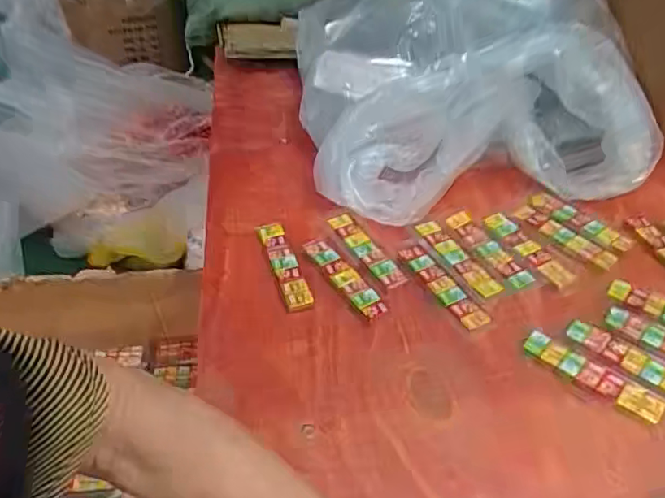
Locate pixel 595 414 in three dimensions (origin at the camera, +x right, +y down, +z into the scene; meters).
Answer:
(0.215, 0.136, 0.436)

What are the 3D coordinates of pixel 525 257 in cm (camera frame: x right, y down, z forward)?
(19.9, 1.0, 55.9)

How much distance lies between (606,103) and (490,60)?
13.5 centimetres

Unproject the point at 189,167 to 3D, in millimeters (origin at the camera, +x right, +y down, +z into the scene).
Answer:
(-376, -212, 1464)

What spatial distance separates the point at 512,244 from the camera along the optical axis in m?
0.57

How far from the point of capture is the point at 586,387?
45.3 centimetres

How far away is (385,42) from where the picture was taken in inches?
26.83

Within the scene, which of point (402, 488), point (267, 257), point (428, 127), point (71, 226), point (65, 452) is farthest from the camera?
point (71, 226)

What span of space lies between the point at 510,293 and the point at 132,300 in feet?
1.67

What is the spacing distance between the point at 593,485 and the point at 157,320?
23.48 inches

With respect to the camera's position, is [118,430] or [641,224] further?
[641,224]

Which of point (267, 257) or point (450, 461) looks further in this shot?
point (267, 257)

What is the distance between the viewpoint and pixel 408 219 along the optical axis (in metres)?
0.60

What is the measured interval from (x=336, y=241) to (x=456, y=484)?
0.901 ft

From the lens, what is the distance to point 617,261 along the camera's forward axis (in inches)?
22.13

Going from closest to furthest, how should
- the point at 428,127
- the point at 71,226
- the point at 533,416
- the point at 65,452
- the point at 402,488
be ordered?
the point at 65,452 < the point at 402,488 < the point at 533,416 < the point at 428,127 < the point at 71,226

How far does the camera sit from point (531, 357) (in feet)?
1.56

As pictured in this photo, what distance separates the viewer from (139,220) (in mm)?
1475

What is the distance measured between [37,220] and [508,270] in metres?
1.33

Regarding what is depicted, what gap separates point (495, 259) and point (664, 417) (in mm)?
207

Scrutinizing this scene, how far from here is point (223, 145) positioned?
75.9 centimetres

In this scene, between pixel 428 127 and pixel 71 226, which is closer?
pixel 428 127

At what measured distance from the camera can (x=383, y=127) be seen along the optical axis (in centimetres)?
62.1
